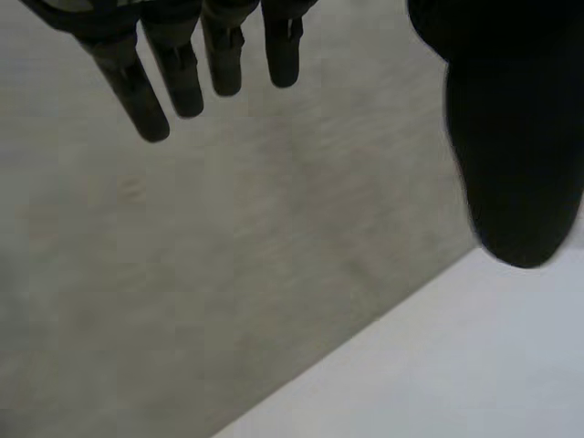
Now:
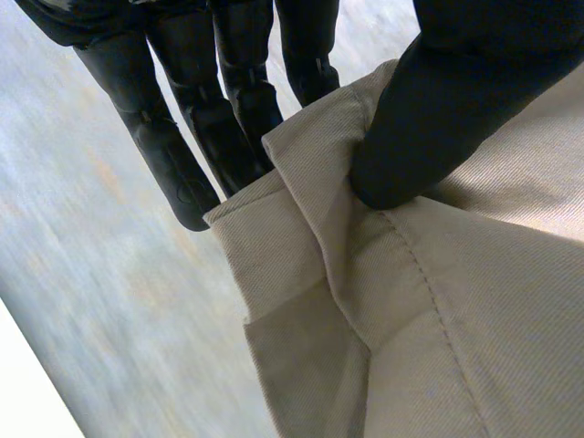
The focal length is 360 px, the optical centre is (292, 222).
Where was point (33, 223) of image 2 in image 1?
out of view
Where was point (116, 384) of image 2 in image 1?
out of view
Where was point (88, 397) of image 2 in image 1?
out of view
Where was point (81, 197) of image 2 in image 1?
out of view
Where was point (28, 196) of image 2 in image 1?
out of view
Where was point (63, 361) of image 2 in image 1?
out of view
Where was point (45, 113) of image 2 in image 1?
out of view
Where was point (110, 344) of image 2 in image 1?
out of view
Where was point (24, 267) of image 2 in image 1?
out of view
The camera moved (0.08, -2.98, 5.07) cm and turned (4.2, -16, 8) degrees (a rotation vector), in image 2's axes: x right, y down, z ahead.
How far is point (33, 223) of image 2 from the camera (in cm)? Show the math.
Match in image 1: out of view, so can't triangulate
Estimated depth ≈ 55.5 cm
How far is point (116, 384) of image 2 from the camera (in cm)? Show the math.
Match in image 1: out of view, so can't triangulate
Estimated depth ≈ 52.5 cm
